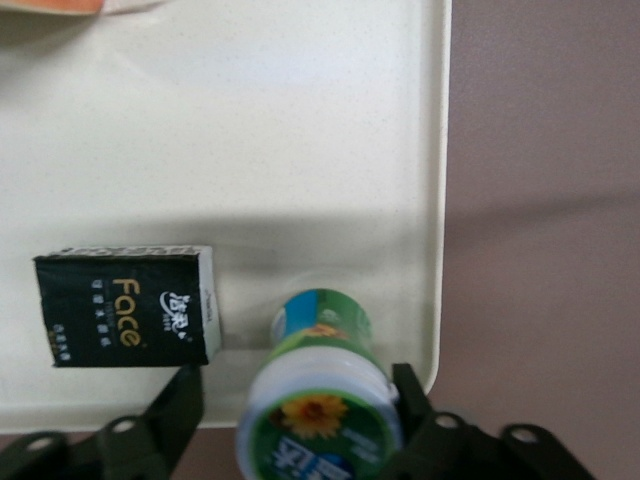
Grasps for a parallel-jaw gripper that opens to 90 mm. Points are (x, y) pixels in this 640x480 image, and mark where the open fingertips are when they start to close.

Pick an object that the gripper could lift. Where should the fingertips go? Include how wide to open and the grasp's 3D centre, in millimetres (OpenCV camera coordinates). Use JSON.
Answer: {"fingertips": [[139, 216], [149, 373]], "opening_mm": 81, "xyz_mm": [-88, 28, 188]}

